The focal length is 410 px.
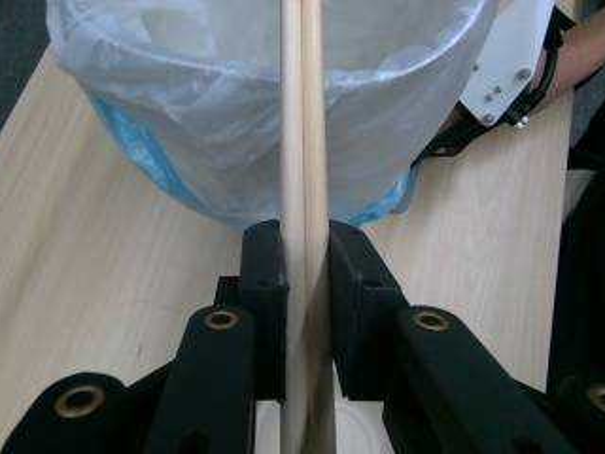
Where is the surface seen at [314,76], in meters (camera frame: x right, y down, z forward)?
(0.003, -0.043, 0.119)

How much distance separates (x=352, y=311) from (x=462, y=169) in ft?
1.230

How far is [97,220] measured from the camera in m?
0.410

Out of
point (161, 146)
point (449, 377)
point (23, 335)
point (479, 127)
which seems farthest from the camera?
point (23, 335)

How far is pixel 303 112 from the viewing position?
4.56 inches

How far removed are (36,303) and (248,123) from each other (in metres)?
0.341

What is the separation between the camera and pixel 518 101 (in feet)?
0.940

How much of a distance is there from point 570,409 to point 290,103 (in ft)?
0.296

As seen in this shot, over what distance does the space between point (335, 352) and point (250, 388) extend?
1.44 inches

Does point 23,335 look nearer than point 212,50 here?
No

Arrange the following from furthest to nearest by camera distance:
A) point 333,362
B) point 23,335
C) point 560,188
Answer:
1. point 560,188
2. point 23,335
3. point 333,362

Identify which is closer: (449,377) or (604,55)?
(449,377)

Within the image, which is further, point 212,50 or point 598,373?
point 598,373

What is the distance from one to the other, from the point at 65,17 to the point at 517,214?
0.391 metres

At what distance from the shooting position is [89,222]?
16.13 inches

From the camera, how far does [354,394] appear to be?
8.3cm

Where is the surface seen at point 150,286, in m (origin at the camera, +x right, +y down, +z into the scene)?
(-0.148, 0.058, 0.387)

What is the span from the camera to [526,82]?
0.275 m

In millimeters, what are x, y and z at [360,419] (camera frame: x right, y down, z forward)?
(47, 160, 346)

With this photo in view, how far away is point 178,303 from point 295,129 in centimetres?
31.1

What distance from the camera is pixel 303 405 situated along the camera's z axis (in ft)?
0.292

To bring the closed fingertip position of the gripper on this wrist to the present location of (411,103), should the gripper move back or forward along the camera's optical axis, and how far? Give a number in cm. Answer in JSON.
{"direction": "forward", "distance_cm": 7.8}

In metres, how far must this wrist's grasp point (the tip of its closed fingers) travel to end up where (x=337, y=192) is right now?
0.141

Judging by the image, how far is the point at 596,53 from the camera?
382 mm

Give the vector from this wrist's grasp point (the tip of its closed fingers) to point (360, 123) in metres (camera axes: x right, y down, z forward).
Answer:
(0.027, -0.054, 0.076)

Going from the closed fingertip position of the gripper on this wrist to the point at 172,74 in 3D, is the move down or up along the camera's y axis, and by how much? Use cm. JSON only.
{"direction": "up", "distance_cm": 7.4}

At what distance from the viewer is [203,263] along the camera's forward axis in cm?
39.3
